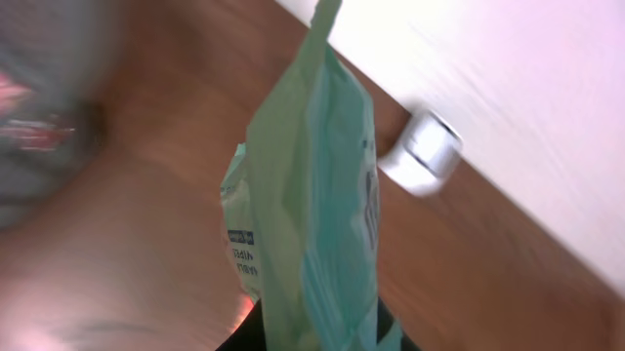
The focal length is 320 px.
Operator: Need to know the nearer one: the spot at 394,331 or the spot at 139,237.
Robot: The spot at 394,331.
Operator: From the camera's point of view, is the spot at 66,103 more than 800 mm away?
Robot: No.
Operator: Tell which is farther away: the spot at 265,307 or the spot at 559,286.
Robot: The spot at 559,286.
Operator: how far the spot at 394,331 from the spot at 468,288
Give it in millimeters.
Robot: About 681 mm.
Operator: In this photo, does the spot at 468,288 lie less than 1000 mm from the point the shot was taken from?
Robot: Yes.
